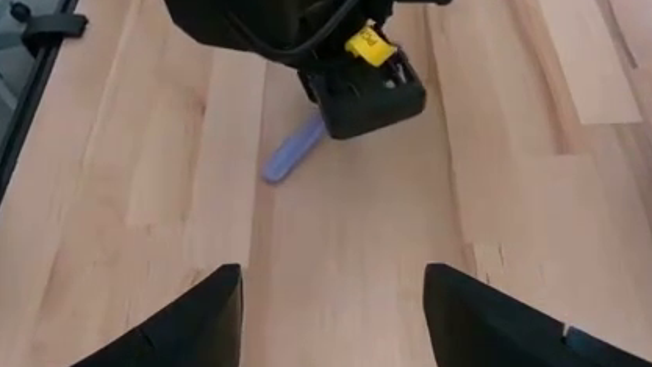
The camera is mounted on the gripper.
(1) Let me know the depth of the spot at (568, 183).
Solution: 0.348 metres
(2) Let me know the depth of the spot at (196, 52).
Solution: 0.440 metres
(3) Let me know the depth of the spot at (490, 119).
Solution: 0.381 metres
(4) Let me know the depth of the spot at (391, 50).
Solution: 0.285 metres
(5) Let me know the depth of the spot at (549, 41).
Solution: 0.419 metres
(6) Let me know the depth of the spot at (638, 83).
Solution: 0.390 metres
